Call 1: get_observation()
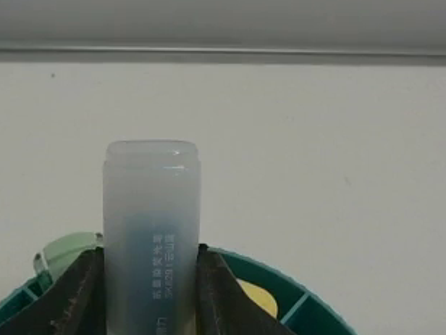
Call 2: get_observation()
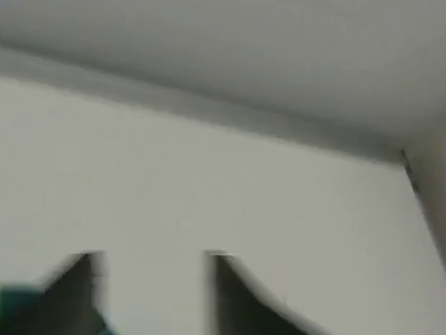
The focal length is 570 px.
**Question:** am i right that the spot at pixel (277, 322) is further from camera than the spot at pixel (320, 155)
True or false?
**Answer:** False.

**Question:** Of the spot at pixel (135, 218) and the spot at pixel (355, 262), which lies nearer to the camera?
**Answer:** The spot at pixel (135, 218).

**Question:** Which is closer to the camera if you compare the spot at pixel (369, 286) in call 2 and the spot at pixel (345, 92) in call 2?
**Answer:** The spot at pixel (369, 286) in call 2.

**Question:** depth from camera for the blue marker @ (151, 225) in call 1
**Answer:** ~13.3 centimetres.

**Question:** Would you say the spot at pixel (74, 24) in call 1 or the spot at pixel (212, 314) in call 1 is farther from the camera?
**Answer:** The spot at pixel (74, 24) in call 1.

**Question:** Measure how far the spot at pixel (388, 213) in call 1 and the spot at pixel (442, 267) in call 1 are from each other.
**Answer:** ~5.0 centimetres.

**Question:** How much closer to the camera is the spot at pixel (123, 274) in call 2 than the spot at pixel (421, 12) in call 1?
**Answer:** 11.3 centimetres.

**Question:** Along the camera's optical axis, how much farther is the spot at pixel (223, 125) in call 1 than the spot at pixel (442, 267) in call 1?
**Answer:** ~6.7 centimetres.

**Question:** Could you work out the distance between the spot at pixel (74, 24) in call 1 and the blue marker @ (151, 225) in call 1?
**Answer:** ~42.2 centimetres.

